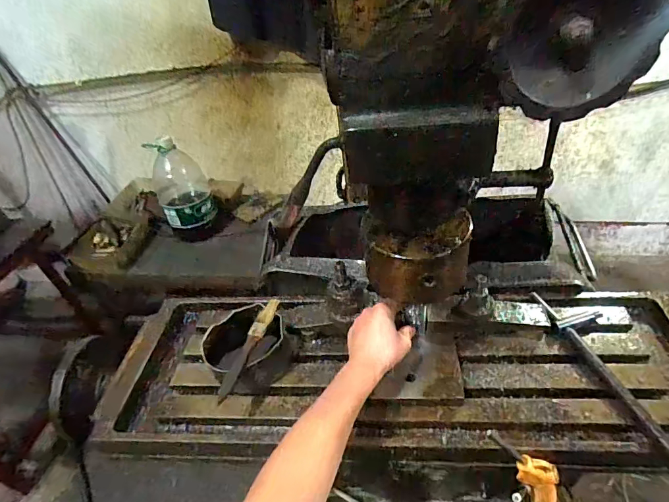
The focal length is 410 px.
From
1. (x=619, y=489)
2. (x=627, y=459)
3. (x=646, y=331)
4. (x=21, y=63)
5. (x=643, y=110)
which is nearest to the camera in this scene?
(x=627, y=459)

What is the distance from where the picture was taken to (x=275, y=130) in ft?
5.539

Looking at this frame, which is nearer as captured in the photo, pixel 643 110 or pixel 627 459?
pixel 627 459

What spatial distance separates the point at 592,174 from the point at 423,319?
4.712 ft

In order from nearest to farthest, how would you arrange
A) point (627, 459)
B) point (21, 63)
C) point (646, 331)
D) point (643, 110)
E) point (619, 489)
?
1. point (627, 459)
2. point (646, 331)
3. point (619, 489)
4. point (643, 110)
5. point (21, 63)

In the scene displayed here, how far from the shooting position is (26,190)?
186.7cm

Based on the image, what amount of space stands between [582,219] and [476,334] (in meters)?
1.491

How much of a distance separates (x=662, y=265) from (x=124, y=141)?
2.504 meters

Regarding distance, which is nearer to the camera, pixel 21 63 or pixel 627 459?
pixel 627 459

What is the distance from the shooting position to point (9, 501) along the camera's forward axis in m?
1.414

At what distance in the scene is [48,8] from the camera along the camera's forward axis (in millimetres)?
1603

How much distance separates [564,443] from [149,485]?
138.2cm

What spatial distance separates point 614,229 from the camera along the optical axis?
1.744 meters

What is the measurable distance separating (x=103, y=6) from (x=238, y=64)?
1.738 feet

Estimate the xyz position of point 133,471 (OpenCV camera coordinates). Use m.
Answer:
(-0.653, 0.721, 1.389)

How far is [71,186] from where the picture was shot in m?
1.985

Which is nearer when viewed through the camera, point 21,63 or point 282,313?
point 282,313

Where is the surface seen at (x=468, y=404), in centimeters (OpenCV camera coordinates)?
(16.8, 19.2, 49.9)

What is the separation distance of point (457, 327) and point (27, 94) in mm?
1993

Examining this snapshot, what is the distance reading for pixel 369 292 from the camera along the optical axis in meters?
0.564

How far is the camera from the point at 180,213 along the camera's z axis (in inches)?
57.68

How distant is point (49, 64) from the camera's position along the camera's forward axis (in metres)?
1.720

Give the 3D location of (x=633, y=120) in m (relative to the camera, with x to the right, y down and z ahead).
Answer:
(1.094, -0.478, 1.423)
